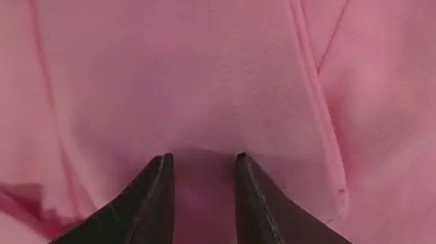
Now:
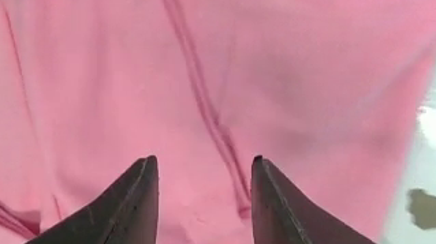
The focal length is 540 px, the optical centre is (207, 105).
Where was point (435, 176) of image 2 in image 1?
out of view
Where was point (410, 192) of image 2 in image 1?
out of view
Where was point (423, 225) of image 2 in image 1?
out of view
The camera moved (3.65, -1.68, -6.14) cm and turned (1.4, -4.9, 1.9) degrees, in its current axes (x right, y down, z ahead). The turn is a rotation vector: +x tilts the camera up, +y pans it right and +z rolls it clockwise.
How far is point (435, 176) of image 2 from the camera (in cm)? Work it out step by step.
Same point in image 1: out of view, so can't triangulate
Depth ≈ 19.9 cm
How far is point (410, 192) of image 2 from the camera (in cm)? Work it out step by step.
Same point in image 1: out of view, so can't triangulate
Depth ≈ 20.3 cm
